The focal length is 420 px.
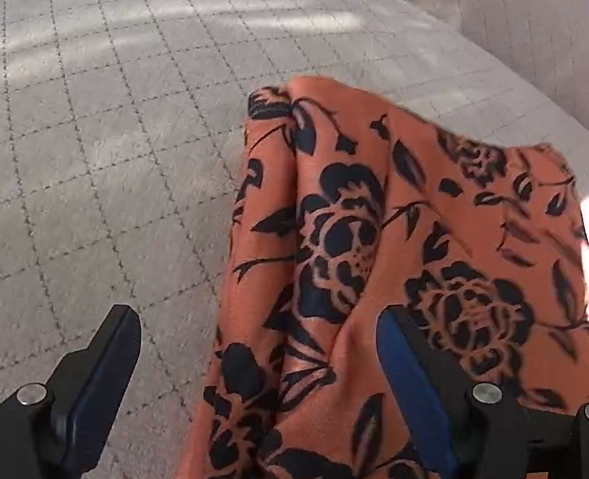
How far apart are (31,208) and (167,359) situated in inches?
3.49

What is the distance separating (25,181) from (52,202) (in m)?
0.018

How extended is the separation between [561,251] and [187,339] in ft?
0.685

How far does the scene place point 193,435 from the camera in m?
0.131

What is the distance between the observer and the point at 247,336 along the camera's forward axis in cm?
14.4

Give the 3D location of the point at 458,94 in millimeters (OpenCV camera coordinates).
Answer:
(158, -133, 356)

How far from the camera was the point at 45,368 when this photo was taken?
0.426ft

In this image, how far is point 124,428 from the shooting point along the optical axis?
13.4cm

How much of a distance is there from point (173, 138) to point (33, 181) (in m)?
0.076

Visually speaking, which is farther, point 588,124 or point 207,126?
point 588,124

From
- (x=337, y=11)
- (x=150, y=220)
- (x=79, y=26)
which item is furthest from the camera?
(x=337, y=11)

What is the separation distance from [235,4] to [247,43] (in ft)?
0.173

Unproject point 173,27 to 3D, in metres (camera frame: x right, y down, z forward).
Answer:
(-0.080, -0.142, 0.245)

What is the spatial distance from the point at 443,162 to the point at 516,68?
1.420ft

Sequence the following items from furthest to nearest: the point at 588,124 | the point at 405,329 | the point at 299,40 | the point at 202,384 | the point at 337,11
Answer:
the point at 588,124 → the point at 337,11 → the point at 299,40 → the point at 202,384 → the point at 405,329

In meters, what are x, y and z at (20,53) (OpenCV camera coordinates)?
(-0.160, -0.107, 0.187)

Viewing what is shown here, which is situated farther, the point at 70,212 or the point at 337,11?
the point at 337,11

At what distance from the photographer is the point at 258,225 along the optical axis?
16.6cm

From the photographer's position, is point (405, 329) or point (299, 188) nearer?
point (405, 329)

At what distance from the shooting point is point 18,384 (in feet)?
0.401

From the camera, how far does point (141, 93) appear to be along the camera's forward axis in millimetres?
209

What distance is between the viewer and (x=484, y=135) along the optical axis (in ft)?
1.113

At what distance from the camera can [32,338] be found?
133 mm
